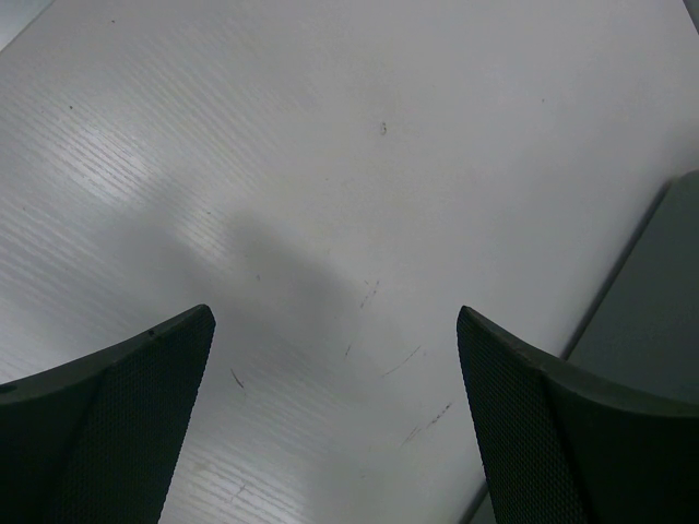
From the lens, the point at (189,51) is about 21.0 centimetres away.
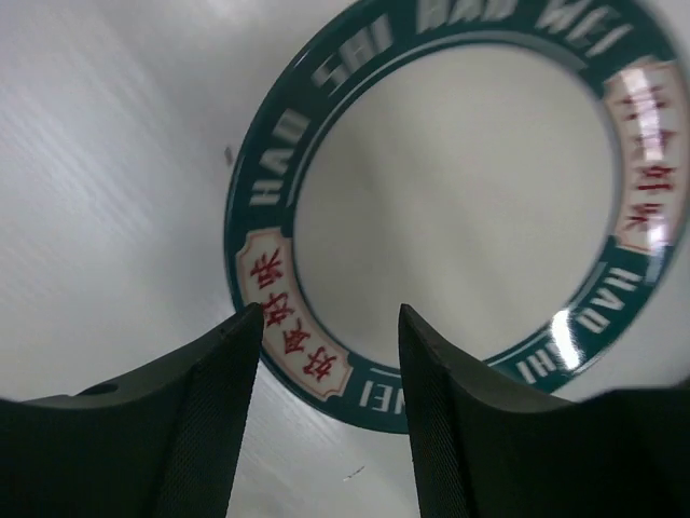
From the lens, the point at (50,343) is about 18.3 centimetres away.
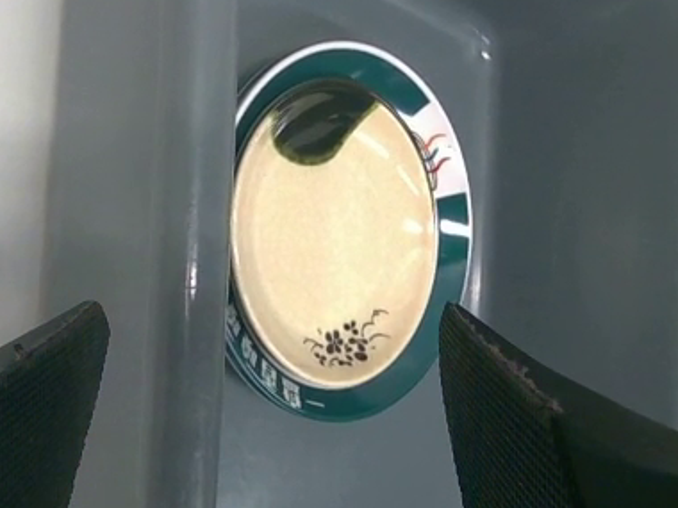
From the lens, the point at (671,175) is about 42.6 centimetres away.
